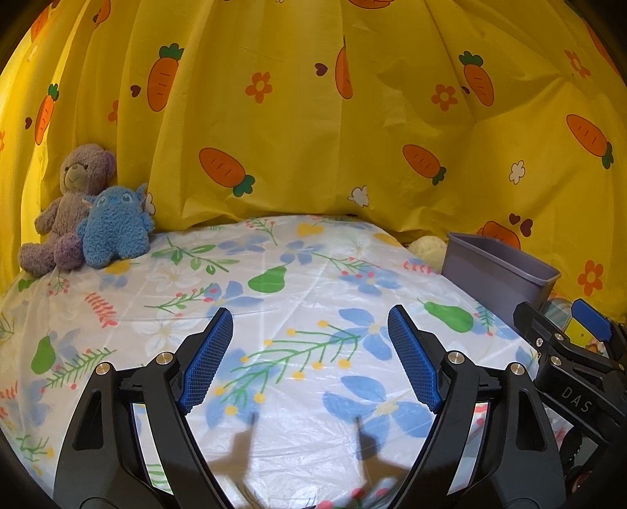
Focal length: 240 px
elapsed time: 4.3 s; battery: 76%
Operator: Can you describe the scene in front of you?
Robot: I see a surface draped with a white cover printed with flowers, leaves and pears, in front of a bright yellow backdrop. Two soft toys sit together on the left and an open bin stands on the right. Black gripper parts with blue pads reach in from the bottom and right of the view.
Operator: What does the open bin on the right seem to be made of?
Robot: It seems to be made of smooth, rigid plastic.
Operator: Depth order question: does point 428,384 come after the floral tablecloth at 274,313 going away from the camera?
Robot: No.
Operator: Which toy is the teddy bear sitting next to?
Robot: The fuzzy blue plush toy
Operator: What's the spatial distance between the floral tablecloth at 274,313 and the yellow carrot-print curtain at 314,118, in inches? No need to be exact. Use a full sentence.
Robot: From the floral tablecloth at 274,313 to the yellow carrot-print curtain at 314,118 it is 16 inches.
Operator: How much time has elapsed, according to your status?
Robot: 4.3 s
